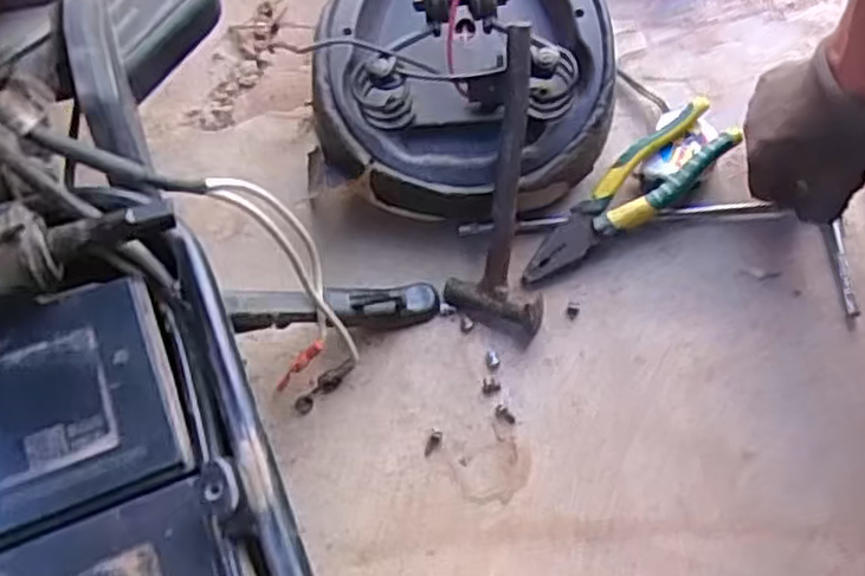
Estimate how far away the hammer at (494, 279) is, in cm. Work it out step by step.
Edge pixels: (514, 25), (514, 340)
True size across the line of sight ≈ 23.0 cm
Size in the image = 340 − 25 = 315 px
Focal length ≈ 810 px
Depth = focal length × true size ÷ size in the image = 810 × 23.0 ÷ 315 = 59.1 cm
